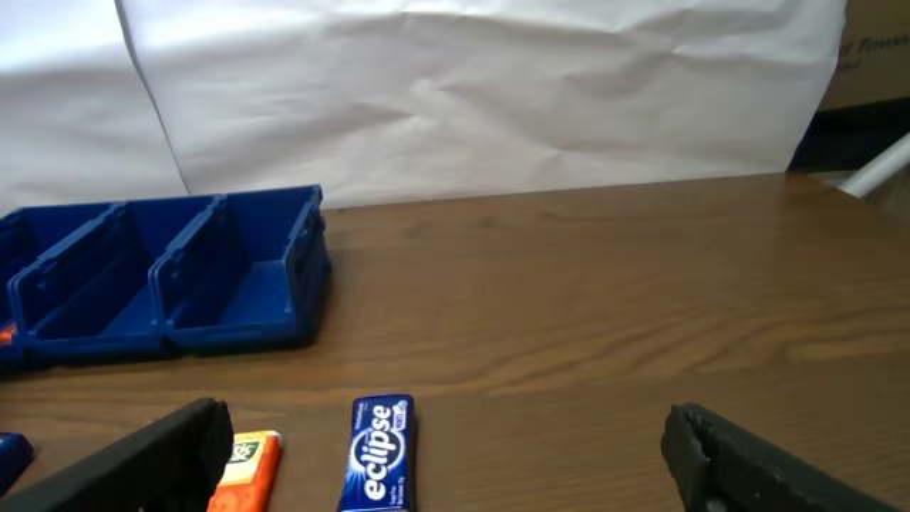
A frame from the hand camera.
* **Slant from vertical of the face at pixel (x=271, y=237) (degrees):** 2
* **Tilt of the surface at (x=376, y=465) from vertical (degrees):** 82
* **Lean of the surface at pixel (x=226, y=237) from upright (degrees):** 1
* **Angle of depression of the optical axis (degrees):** 30
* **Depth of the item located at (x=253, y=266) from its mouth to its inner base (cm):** 7.9
